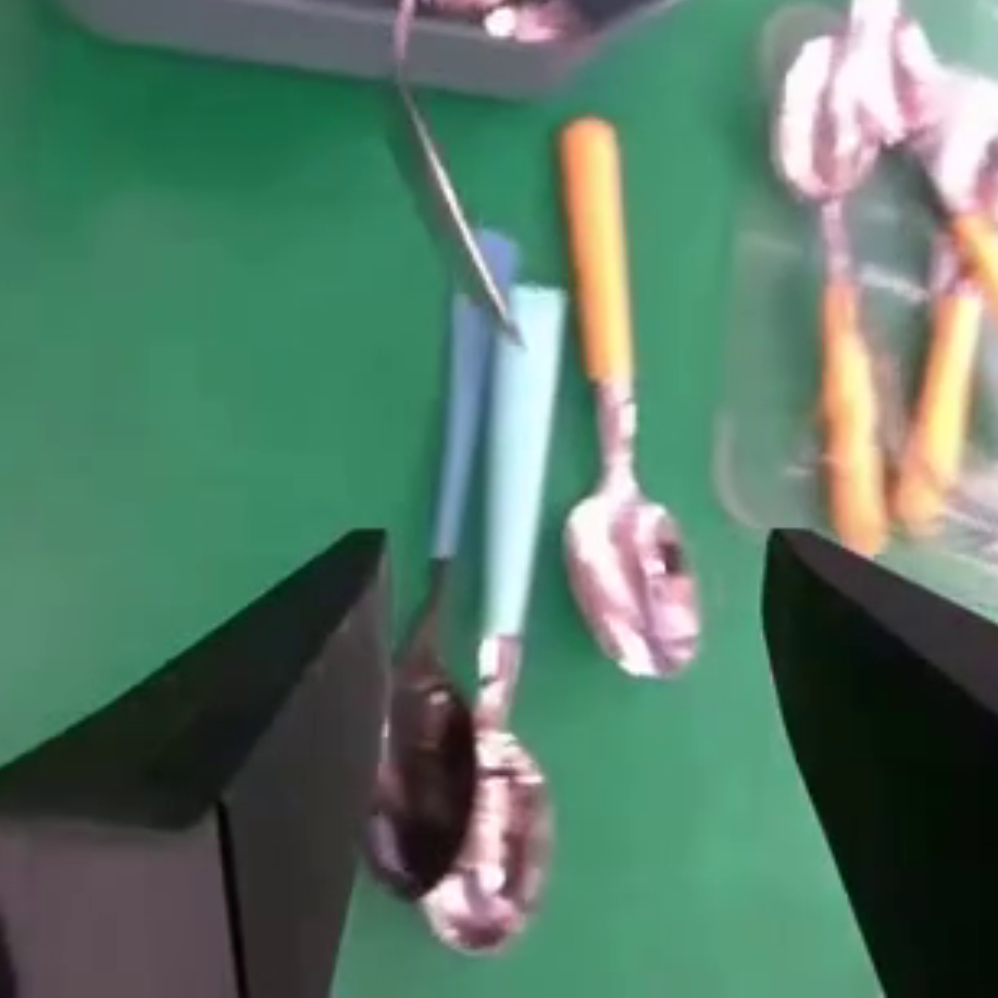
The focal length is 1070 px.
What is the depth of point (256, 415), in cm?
31.3
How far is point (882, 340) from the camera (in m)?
0.404
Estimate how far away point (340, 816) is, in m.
0.086
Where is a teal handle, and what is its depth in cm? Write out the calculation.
Pixel: (526, 363)
Opposite edges: (493, 635), (536, 288)
Apparent size = sqrt((536 - 493)^2 + (635 - 288)^2) = 350 px
True size ≈ 10.9 cm
Depth = focal length * true size / apparent size = 1070 * 10.9 / 350 = 33.3 cm
